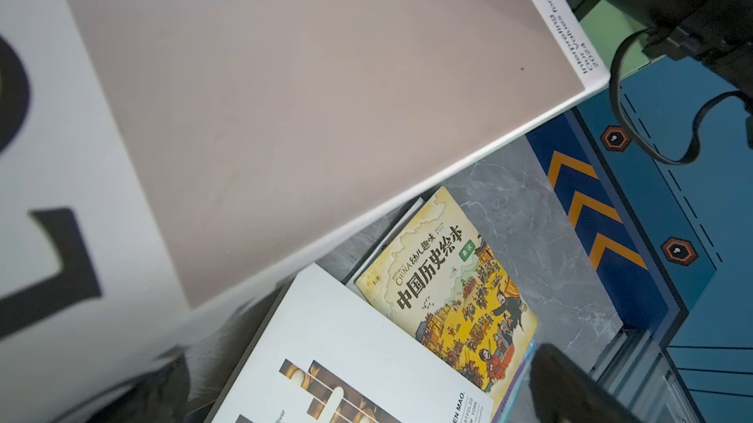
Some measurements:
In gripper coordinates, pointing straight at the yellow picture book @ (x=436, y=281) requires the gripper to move down.
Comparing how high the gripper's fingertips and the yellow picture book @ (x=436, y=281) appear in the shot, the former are lower.
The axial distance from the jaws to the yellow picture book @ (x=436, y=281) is 29.0 cm.
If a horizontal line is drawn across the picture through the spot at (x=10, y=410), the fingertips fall above it.
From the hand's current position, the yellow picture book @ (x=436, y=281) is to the right.
